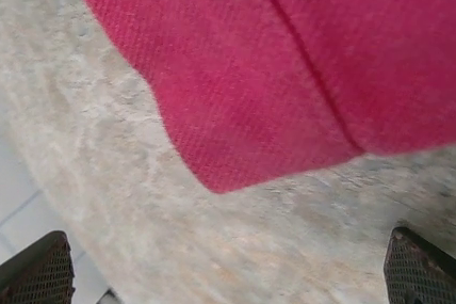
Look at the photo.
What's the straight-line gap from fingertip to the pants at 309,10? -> 59 millimeters
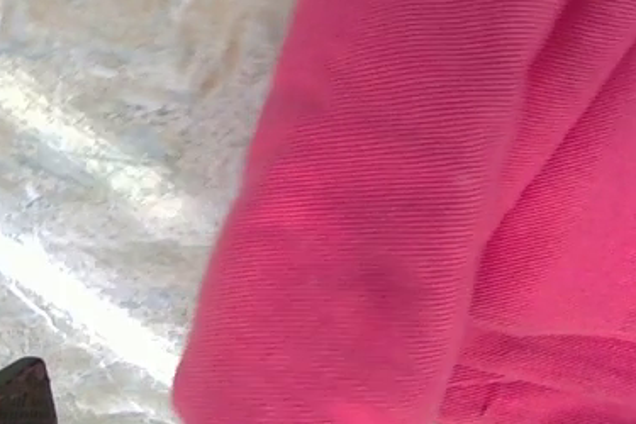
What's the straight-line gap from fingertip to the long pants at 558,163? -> 140 millimeters
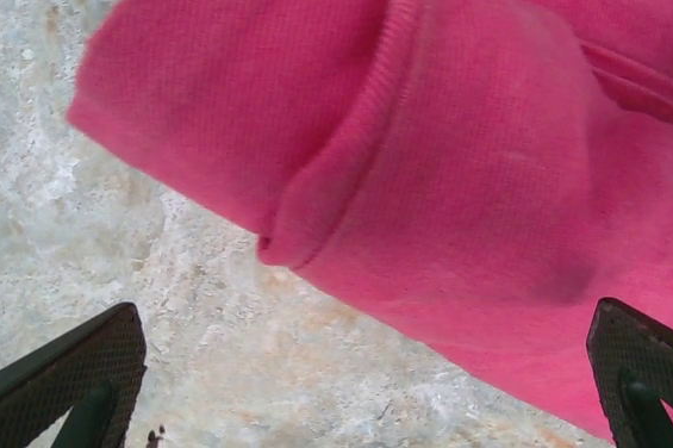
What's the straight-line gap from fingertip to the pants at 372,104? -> 47 millimeters
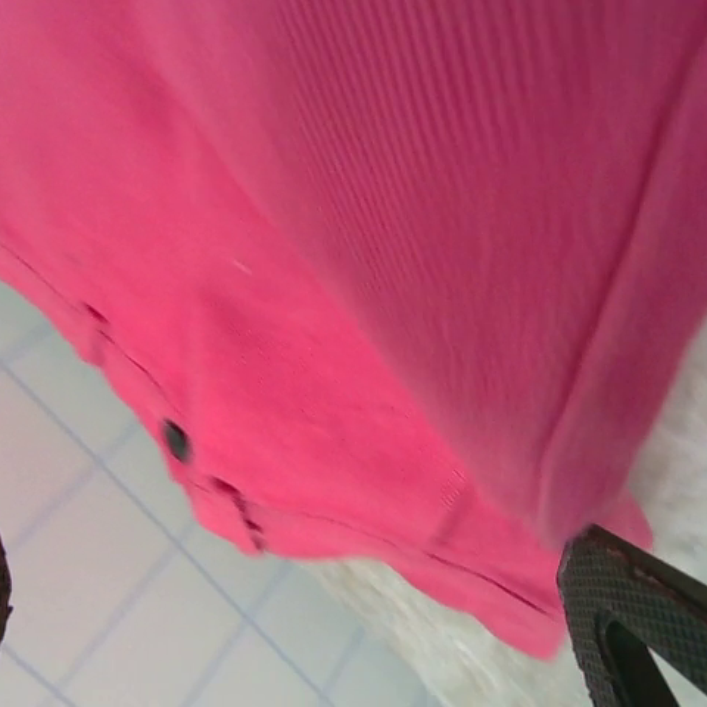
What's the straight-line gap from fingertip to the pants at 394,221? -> 66 millimeters
